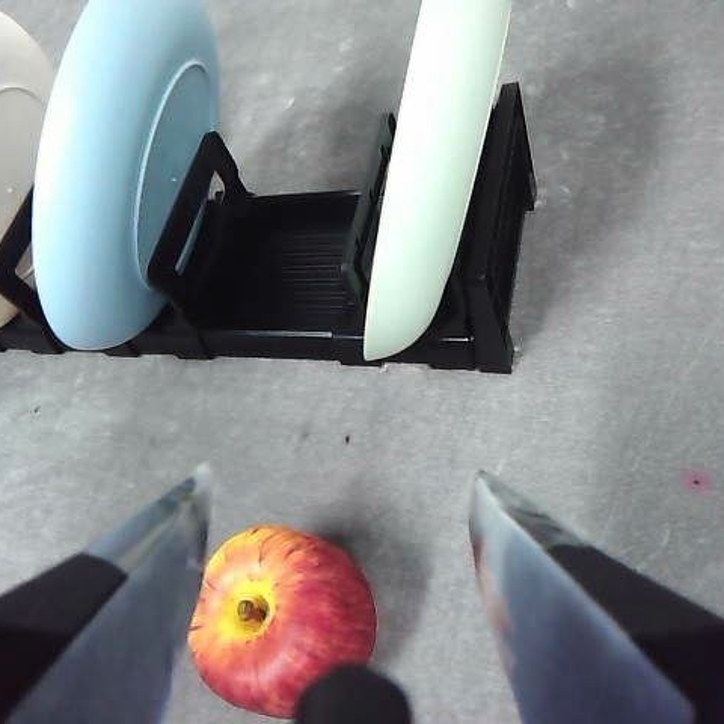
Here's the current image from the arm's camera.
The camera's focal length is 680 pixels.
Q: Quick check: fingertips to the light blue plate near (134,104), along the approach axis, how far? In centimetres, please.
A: Close to 18.7 centimetres.
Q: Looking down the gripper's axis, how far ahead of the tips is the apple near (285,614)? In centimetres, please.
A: About 8.3 centimetres.
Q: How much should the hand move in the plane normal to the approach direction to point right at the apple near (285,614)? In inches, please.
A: It's 0.8 inches left and 4.1 inches down in the gripper's frame.
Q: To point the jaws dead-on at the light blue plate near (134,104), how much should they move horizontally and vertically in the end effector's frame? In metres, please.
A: Move 0.085 metres left and 0.069 metres up.
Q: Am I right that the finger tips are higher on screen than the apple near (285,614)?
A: Yes.
